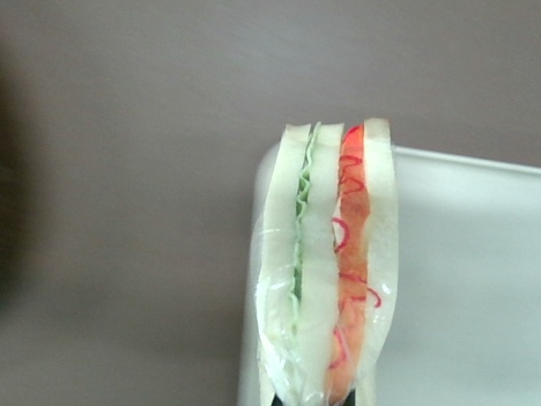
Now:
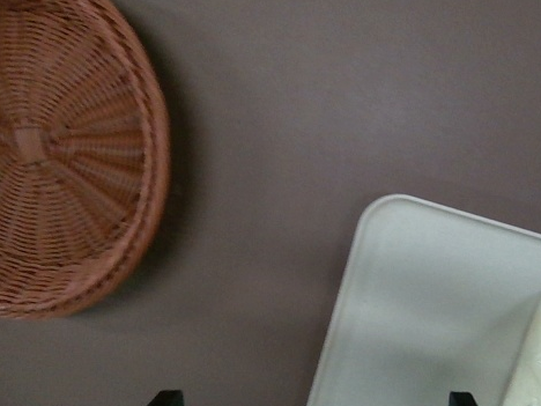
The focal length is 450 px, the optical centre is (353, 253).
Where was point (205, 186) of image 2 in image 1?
[42, 164]
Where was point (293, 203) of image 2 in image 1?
[170, 169]
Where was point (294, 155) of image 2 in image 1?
[157, 104]
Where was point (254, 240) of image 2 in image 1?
[129, 226]
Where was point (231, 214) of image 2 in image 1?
[89, 197]
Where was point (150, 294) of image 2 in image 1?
[2, 320]
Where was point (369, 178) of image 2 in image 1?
[265, 122]
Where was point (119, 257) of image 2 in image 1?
out of view
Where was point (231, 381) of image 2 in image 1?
out of view
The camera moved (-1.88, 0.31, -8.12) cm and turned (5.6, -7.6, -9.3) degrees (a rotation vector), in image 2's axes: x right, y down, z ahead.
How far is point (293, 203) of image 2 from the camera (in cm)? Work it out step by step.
Same point in image 1: (170, 169)
Lens distortion: small
Corrected for the turn = (170, 169) rotated by (-5.6, 7.6, 9.3) degrees = (250, 194)
Disparity in x = 250 - 293 = -43 px
Pixels from centre = 250 - 353 = -103 px
Depth = (focal length · move right - pixels from centre · move ahead) / disparity = (450 · (-1.88) - (-103) · (-8.12)) / (-43) = (-846 - 836.36) / (-43) = -1682.36 / (-43) = 39.1 cm
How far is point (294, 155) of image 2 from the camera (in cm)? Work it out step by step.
Same point in image 1: (157, 104)
Lens distortion: small
Corrected for the turn = (157, 104) rotated by (-5.6, 7.6, 9.3) degrees = (250, 134)
Disparity in x = 250 - 294 = -44 px
Pixels from centre = 250 - 353 = -103 px
Depth = (focal length · move right - pixels from centre · move ahead) / disparity = (450 · (-1.88) - (-103) · (-8.12)) / (-44) = (-846 - 836.36) / (-44) = -1682.36 / (-44) = 38.2 cm
